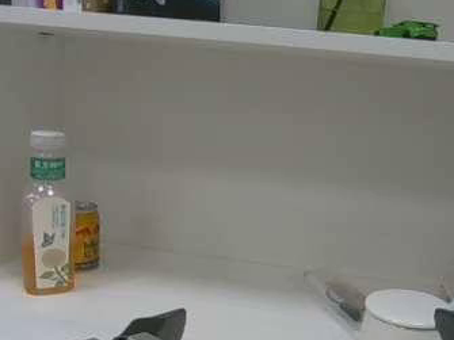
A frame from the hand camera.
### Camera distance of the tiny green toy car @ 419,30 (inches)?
Approximately 21.8 inches.

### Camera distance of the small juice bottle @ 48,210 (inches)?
Approximately 25.5 inches.

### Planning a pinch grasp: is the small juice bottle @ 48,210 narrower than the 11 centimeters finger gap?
Yes.

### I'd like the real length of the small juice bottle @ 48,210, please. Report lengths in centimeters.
Approximately 20.4 centimeters.

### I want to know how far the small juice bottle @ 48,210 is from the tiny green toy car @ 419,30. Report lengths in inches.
Approximately 18.8 inches.

